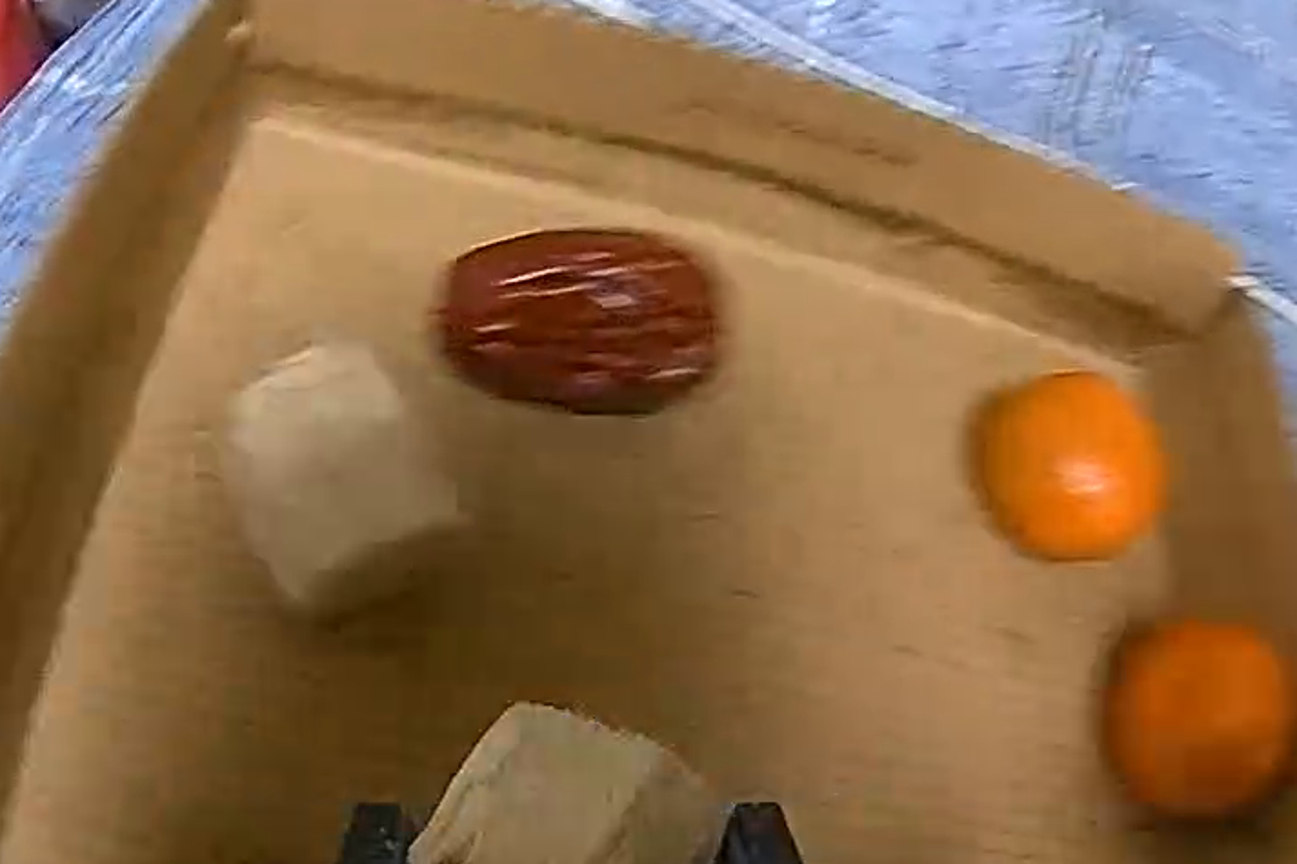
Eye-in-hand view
Q1. Does the red date have a width below 5 cm? Reply YES or NO.
A1. YES

Q2. The beige chunk is the goal: which vertical direction on screen gets the cardboard tray at (721, 139) there?
A2. down

Q3. does moving the cardboard tray at (721, 139) to the beige chunk mean bringing it closer to the camera or farther from the camera?
A3. closer

Q4. Ignoring left and right, is the red date up or down from the beige chunk in the picture?
A4. up

Q5. Judging by depth from the camera, is the beige chunk closer or farther than the red date?
A5. closer

